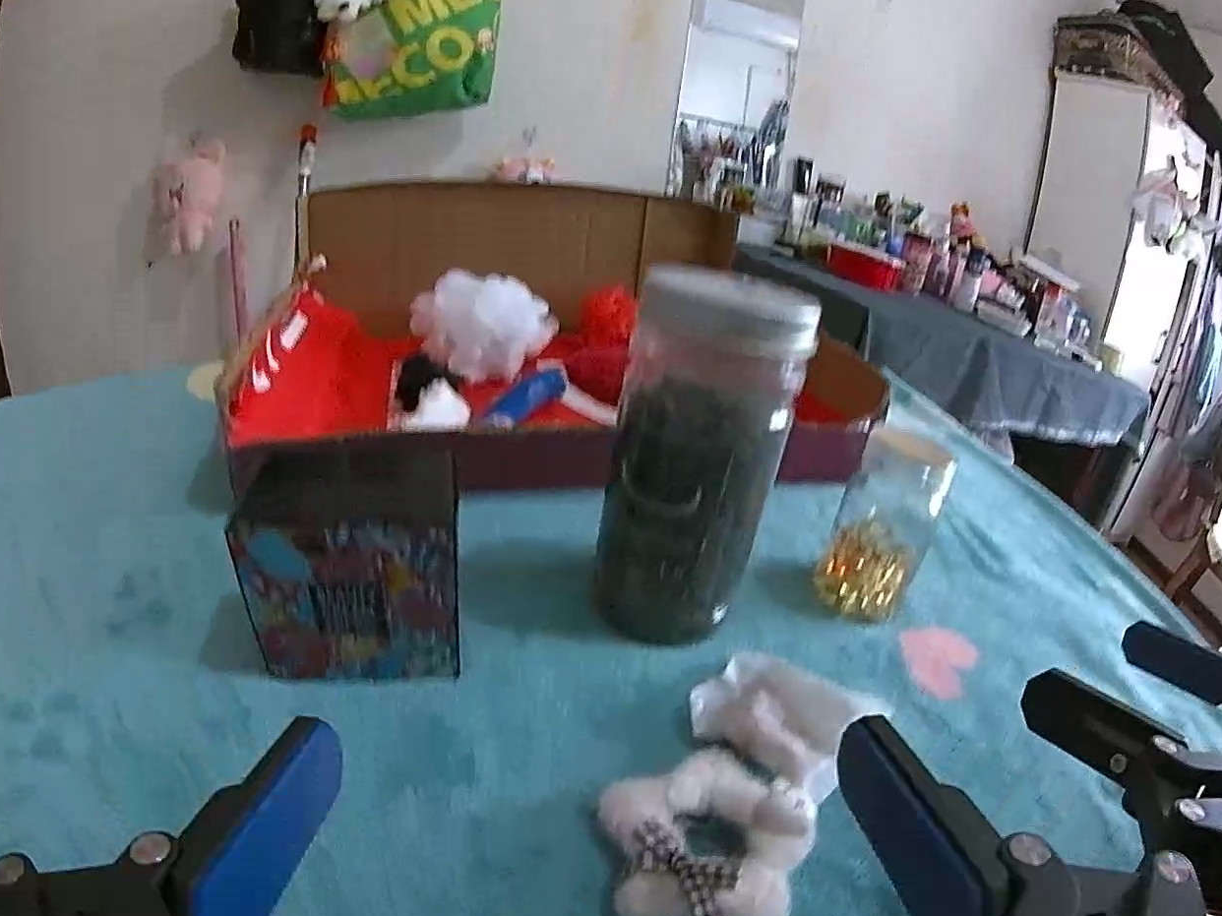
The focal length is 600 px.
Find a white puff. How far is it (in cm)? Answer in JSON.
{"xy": [483, 333], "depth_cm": 37.5}
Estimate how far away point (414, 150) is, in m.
1.060
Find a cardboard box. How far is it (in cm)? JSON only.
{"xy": [486, 233], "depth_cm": 44.0}
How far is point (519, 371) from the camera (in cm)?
43.2
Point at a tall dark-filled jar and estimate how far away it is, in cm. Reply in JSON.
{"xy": [700, 457], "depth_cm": 17.9}
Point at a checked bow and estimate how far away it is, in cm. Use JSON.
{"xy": [702, 880], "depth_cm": 13.3}
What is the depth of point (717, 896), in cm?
12.9
